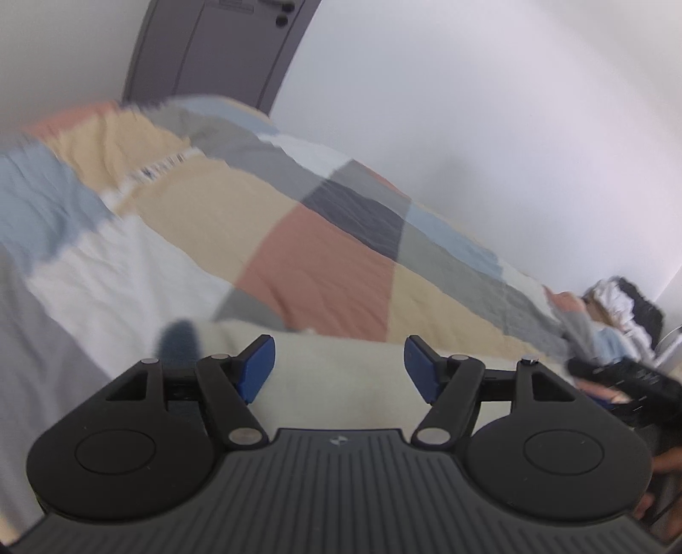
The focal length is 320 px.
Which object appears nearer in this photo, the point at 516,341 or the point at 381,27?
the point at 516,341

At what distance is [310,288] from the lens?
37.3 cm

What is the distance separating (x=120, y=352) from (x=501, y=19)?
1.377 metres

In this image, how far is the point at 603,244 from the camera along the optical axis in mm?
1057

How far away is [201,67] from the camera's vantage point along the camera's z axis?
1186 millimetres

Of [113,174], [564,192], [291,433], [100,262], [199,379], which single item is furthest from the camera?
[564,192]

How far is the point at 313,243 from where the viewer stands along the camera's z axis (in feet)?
1.453

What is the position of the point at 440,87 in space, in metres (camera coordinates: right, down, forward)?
(0.349, -0.685, 1.015)

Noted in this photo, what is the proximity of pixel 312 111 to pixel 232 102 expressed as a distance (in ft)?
1.570

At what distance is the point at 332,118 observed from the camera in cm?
118.8

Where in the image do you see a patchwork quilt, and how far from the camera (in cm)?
(315, 264), 40.9 cm

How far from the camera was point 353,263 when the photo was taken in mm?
450

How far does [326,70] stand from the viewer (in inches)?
43.07

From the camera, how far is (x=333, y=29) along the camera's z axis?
39.32 inches

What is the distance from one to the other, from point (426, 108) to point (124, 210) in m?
1.087

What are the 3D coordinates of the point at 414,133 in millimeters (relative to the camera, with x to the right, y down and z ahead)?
(259, -530, 1129)

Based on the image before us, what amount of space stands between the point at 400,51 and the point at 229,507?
51.16 inches

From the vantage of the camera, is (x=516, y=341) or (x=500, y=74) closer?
(x=516, y=341)

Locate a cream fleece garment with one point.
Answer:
(341, 375)
